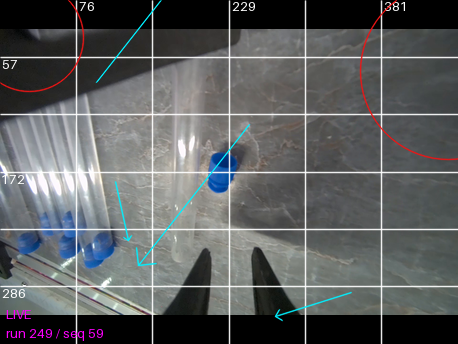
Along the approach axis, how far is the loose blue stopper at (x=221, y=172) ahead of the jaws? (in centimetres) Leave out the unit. 1.3
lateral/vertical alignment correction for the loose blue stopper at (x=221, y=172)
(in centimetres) left 0.5 and up 4.8
